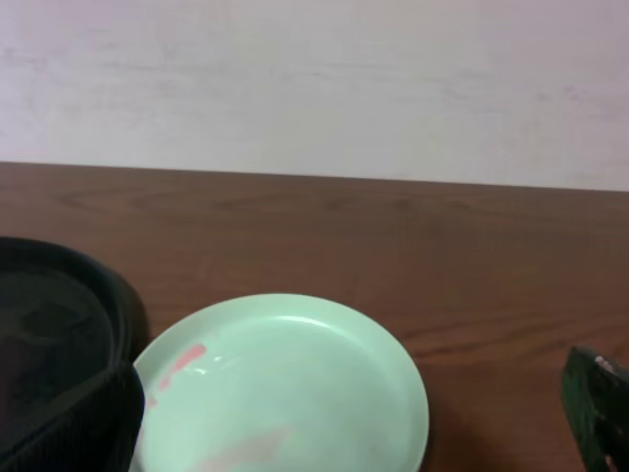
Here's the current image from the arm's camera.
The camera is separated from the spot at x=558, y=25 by 50.7 cm.
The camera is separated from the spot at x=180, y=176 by 60.5 cm.
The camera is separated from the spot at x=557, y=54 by 52.3 cm.
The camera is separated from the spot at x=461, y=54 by 53.0 cm.
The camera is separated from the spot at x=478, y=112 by 56.5 cm.
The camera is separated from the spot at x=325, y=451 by 25.1 cm.
